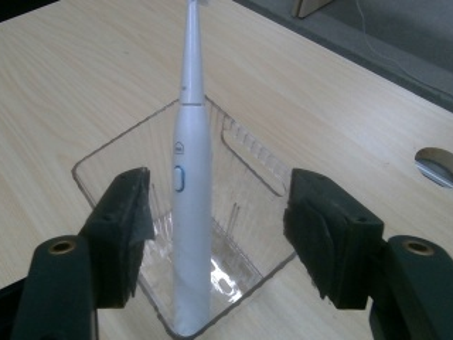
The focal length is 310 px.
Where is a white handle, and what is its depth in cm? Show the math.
Position in the image: (193, 213)
Edges: (173, 220), (211, 220)
Size in the image = 211 - 173 = 38 px
Real size: about 2.3 cm
Depth = focal length * real size / size in the image = 310 * 2.3 / 38 = 18.8 cm
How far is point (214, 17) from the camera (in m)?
0.446
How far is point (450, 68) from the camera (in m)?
1.397
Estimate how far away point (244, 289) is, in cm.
23.2
